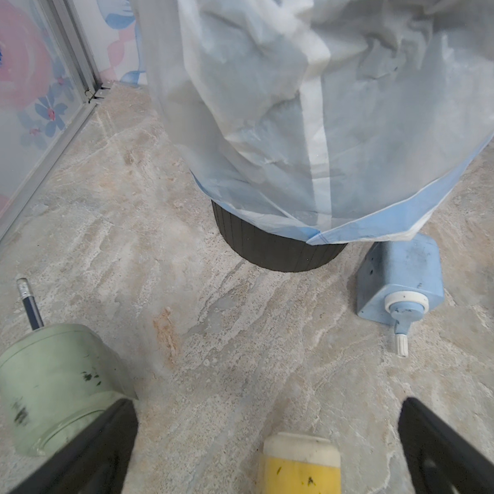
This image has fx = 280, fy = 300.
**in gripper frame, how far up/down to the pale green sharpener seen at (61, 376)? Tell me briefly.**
Go 2.1 inches down.

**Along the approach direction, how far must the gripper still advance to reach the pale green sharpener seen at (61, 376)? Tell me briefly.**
Something like 2.2 inches.

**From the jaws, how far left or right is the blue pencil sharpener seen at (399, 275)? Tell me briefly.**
Best guess: 4.5 inches to the right.

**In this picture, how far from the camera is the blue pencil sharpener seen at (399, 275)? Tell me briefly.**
9.5 inches.

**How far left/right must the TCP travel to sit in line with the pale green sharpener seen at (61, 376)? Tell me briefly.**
5.0 inches to the left, roughly.

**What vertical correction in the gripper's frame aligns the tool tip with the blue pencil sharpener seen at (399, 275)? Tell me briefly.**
It's 1.5 inches down.

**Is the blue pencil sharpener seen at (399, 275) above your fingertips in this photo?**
Yes.

